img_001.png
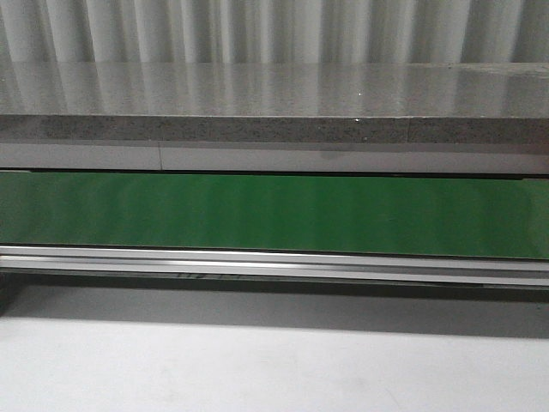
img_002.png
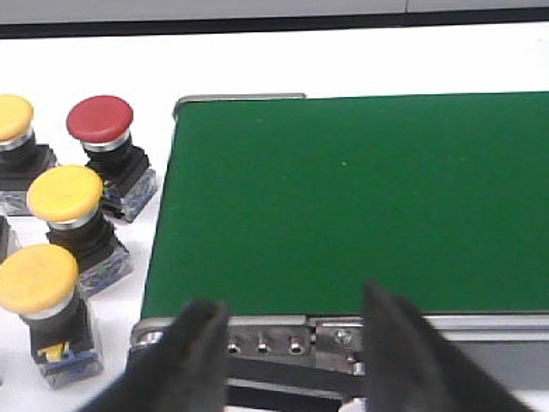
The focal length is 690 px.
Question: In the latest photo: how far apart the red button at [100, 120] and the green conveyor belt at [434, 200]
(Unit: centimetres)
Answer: About 19.4 cm apart.

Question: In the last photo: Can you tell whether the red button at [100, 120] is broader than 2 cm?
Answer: Yes.

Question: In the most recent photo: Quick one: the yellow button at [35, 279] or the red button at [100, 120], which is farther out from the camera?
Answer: The red button, by depth.

